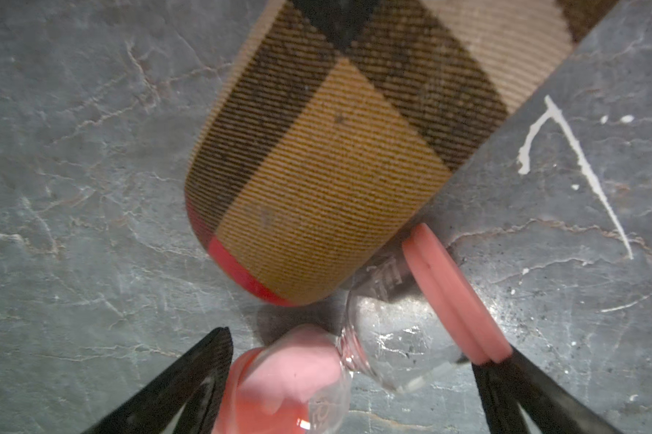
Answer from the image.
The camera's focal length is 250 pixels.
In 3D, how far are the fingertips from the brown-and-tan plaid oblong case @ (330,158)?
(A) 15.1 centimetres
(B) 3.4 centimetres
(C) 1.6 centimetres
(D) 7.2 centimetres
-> (D) 7.2 centimetres
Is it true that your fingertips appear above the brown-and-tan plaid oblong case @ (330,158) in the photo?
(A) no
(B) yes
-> (A) no
